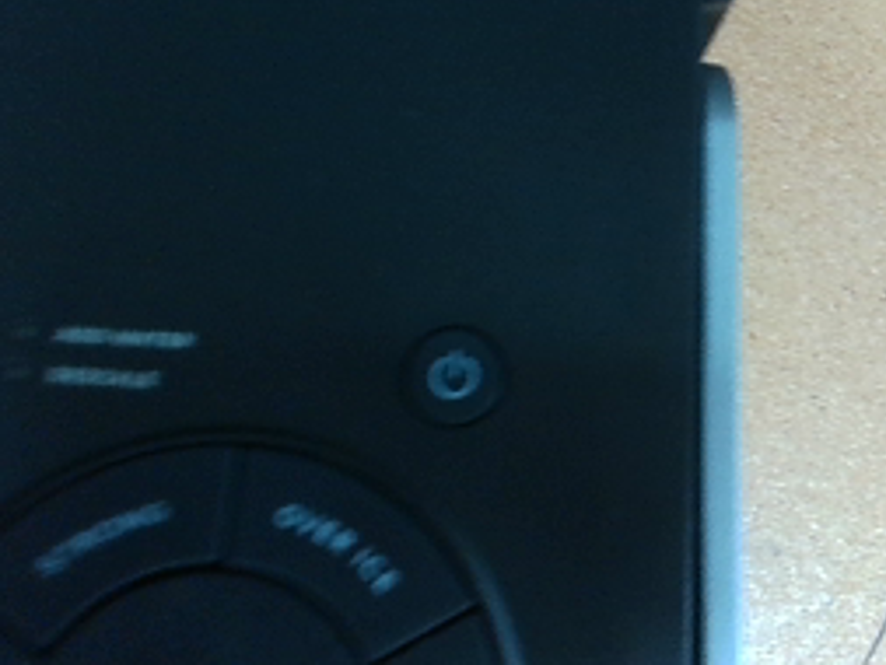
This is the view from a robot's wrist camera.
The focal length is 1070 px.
Query: How wide should I open the fingers to get around the round power button in inches?
Result: about 0.4 inches
Query: What is the distance between the camera and the round power button in inches?
Result: about 5.1 inches
